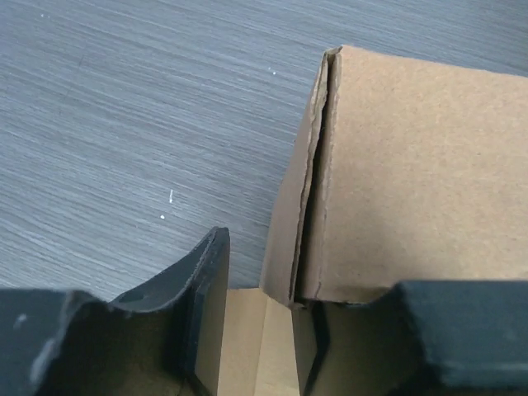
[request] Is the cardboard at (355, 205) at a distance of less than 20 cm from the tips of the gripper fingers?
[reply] Yes
